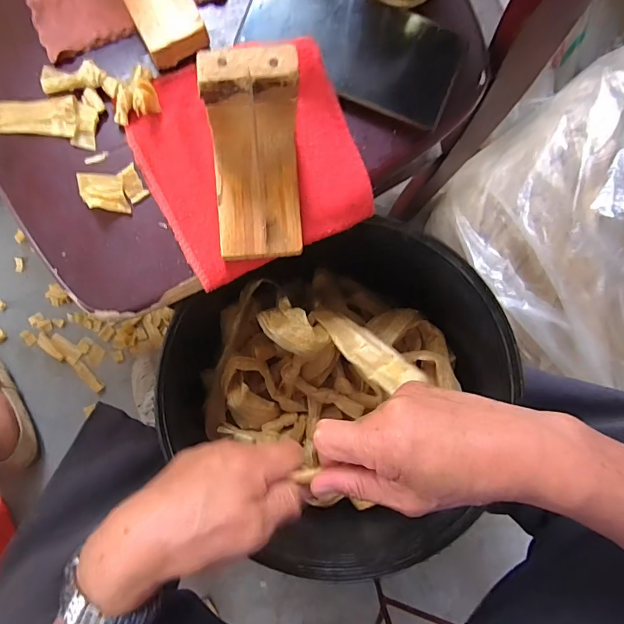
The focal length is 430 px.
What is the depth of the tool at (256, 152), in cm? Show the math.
Opposite edges: (246, 45), (259, 259)
Real size parallel to the image plane ≈ 14.2 cm
Apparent size = sqrt((259 - 246)^2 + (259 - 45)^2) = 214 px
Depth = focal length * real size / apparent size = 430 * 14.2 / 214 = 28.5 cm
